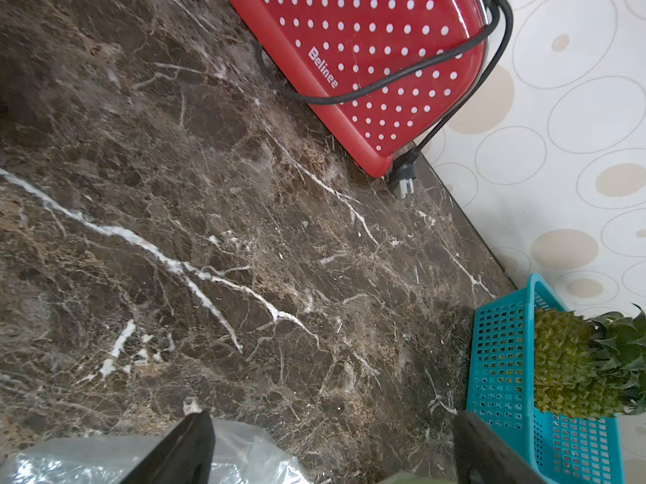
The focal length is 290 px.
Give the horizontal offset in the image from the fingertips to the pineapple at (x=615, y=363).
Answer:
Right: 0.353 m
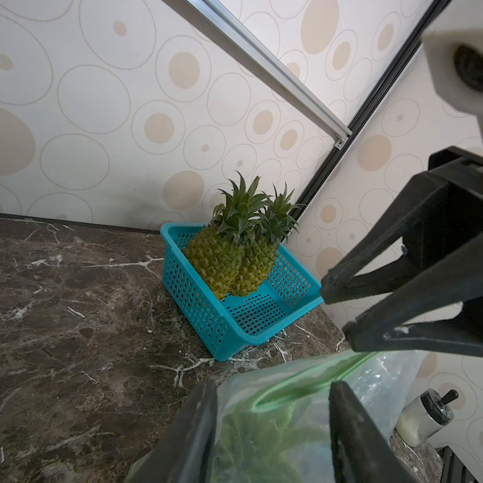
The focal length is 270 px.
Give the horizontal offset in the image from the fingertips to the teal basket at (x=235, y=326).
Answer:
Left: 0.051 m
